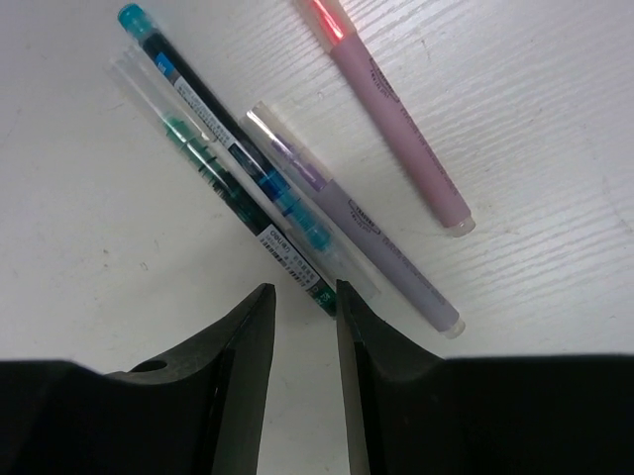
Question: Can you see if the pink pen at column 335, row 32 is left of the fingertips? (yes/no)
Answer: No.

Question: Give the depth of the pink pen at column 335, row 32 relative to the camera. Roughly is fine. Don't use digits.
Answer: Five inches.

